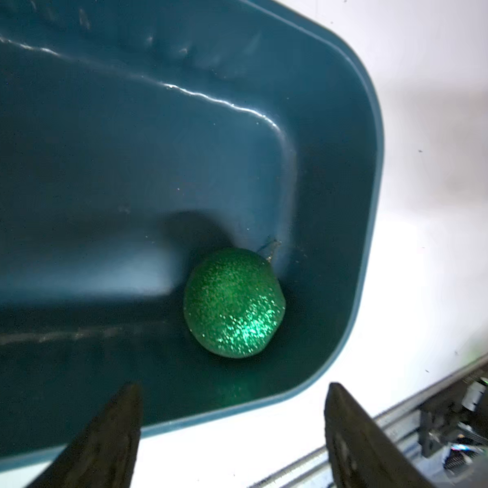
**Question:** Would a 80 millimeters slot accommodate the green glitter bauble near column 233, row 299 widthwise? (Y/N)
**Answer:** Y

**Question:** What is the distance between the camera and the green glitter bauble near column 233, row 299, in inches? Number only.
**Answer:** 5.6

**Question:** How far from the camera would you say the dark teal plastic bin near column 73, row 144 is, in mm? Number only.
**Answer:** 138

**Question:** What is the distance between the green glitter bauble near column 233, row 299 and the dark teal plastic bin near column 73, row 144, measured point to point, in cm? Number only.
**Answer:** 11.0

